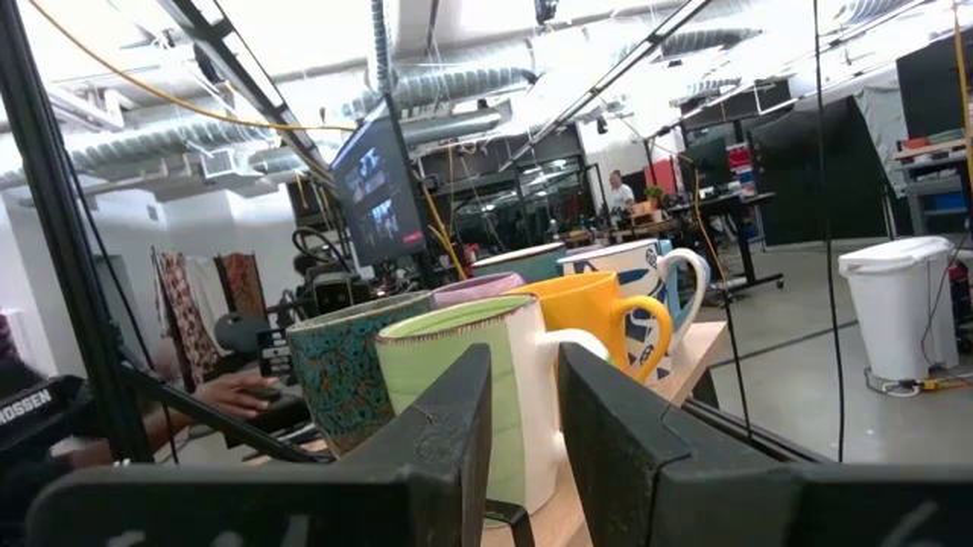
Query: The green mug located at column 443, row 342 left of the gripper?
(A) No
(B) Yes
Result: (B) Yes
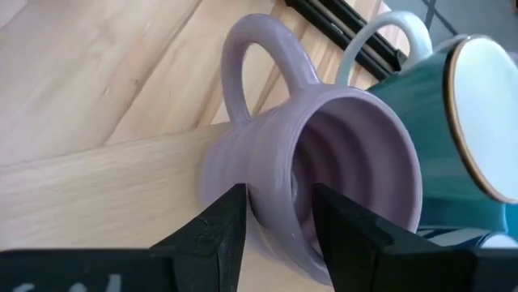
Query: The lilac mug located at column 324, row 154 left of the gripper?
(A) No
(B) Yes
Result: (A) No
